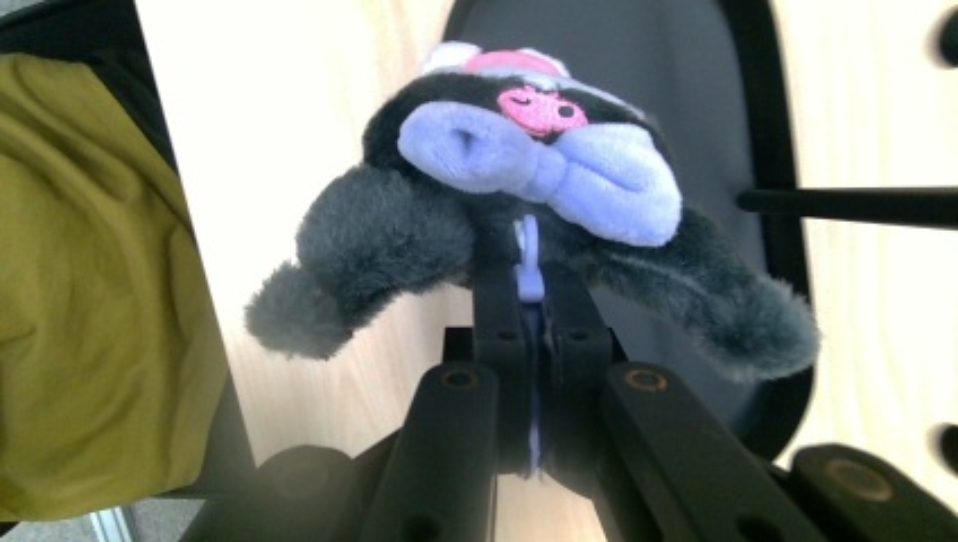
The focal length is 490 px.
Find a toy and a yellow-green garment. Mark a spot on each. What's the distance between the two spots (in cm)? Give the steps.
Toy: pixel (385, 242), depth ≈ 9.5 cm
Yellow-green garment: pixel (91, 294), depth ≈ 33.3 cm
Gap across the image ≈ 24.7 cm
Depth gap = 33.3 - 9.5 = 23.8 cm
Distance = √(gap across the image² + depth gap²) = √(24.7² + 23.8²) = 34.3 cm
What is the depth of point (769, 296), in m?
0.09
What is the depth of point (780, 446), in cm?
24.5
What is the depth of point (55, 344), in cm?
32.3
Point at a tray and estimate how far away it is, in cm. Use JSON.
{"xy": [699, 68], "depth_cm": 24.1}
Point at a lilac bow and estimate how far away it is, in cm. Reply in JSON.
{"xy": [554, 159], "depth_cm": 9.0}
